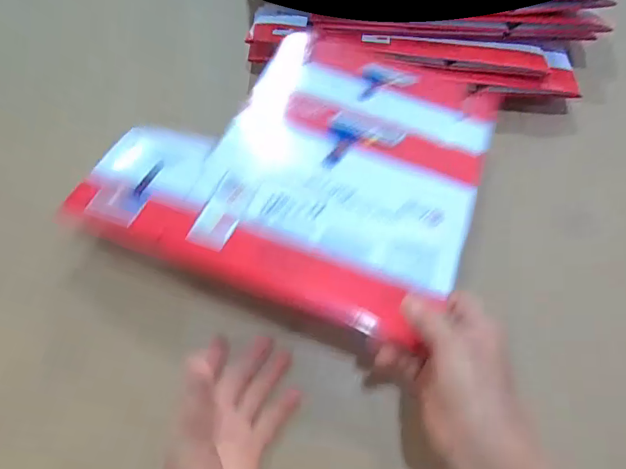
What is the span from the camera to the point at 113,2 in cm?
62.5

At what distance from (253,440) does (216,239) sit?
0.522 feet

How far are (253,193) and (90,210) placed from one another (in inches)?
5.90

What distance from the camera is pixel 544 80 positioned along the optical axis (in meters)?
0.45

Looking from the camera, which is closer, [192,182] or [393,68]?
[192,182]

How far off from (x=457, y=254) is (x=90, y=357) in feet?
1.35

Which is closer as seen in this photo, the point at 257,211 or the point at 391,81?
the point at 257,211

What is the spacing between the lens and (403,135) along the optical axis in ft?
1.33

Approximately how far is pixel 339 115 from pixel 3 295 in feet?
1.61

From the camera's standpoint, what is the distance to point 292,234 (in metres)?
0.34

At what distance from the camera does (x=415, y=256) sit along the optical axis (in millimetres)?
339

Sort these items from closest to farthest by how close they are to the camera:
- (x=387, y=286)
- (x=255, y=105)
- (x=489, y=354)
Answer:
(x=489, y=354)
(x=387, y=286)
(x=255, y=105)

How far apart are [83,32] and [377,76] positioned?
0.47 metres

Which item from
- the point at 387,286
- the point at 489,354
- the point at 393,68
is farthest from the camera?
the point at 393,68

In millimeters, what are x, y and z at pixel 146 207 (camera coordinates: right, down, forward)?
(-145, -24, 357)

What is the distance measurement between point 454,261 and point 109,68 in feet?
2.05

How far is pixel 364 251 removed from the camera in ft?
1.11

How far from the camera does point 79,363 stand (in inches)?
18.10

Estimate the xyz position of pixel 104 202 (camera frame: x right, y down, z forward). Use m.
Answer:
(-0.186, -0.028, 0.367)

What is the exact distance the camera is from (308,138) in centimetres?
39.4

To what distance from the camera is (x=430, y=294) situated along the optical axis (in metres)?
0.32

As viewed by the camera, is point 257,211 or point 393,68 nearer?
point 257,211

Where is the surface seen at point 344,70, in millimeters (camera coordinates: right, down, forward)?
(34, -176, 441)
